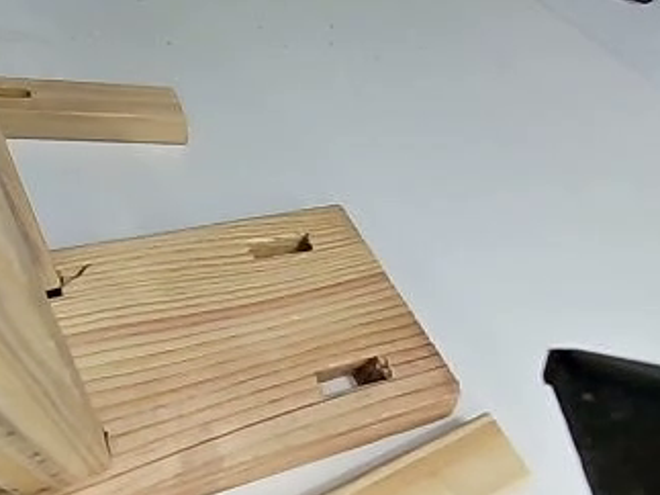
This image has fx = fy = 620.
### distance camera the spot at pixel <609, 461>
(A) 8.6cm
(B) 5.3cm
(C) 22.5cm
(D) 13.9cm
A

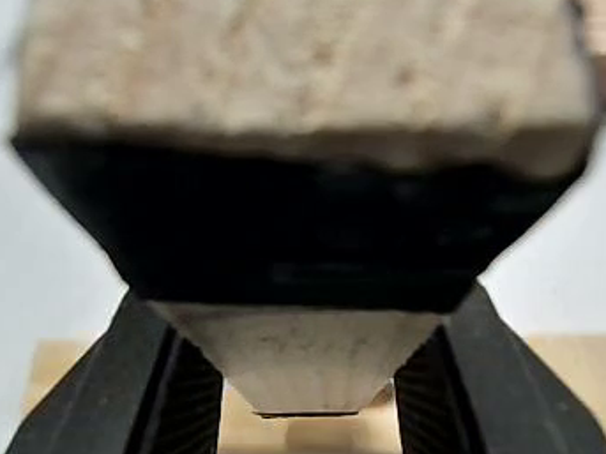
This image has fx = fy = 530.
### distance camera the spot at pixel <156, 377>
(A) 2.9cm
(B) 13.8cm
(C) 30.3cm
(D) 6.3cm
D

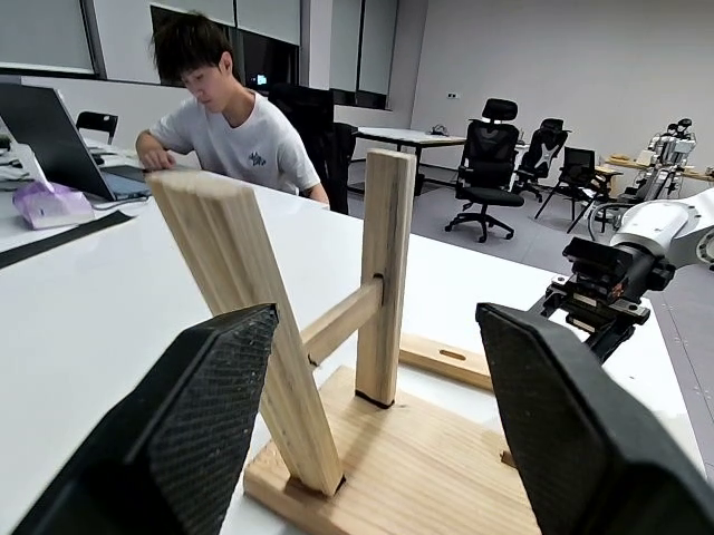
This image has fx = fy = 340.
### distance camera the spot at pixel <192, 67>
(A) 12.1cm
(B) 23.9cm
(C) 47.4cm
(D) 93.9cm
D

